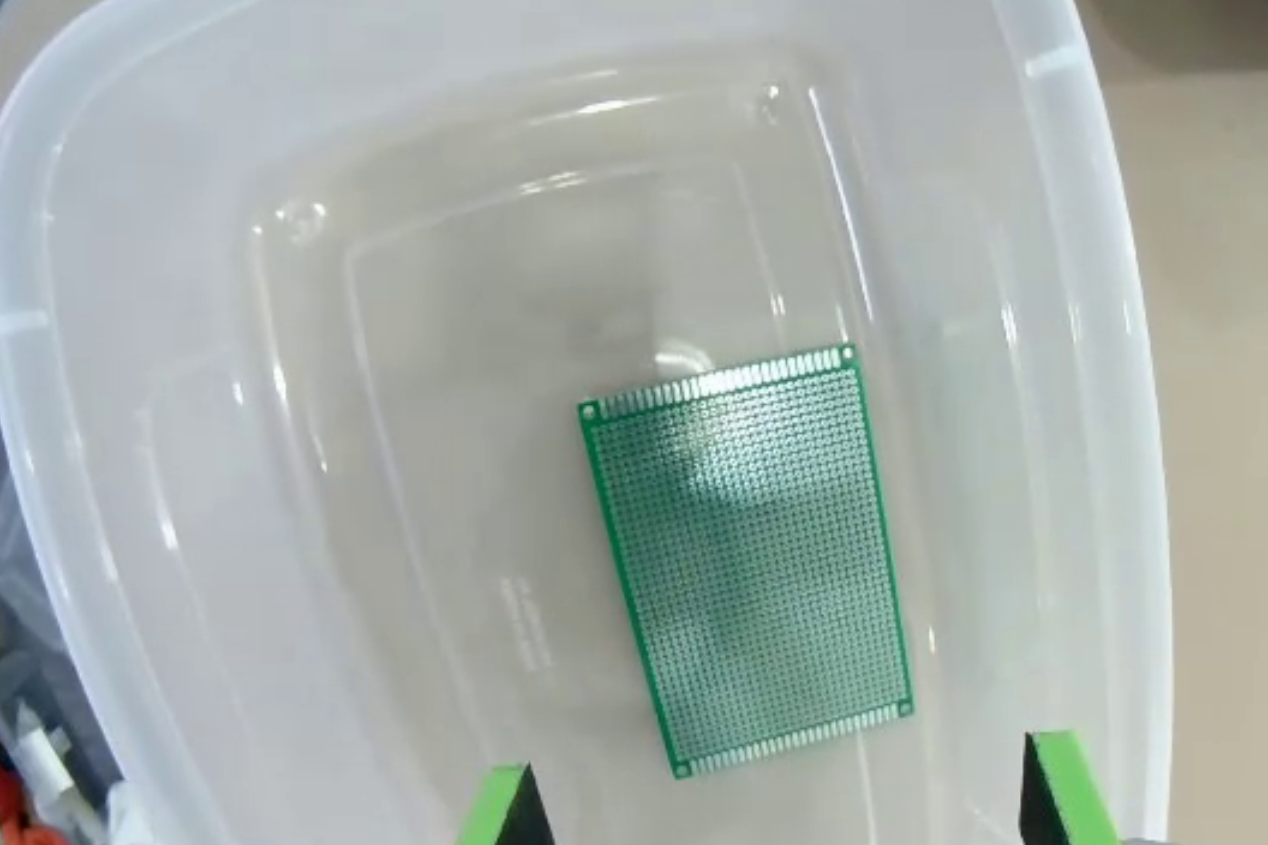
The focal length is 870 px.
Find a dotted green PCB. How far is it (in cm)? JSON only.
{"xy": [748, 560], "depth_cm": 25.4}
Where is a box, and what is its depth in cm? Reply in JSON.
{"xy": [1113, 416], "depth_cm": 16.1}
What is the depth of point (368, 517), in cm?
23.1
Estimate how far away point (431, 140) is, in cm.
21.0
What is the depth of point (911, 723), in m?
0.28
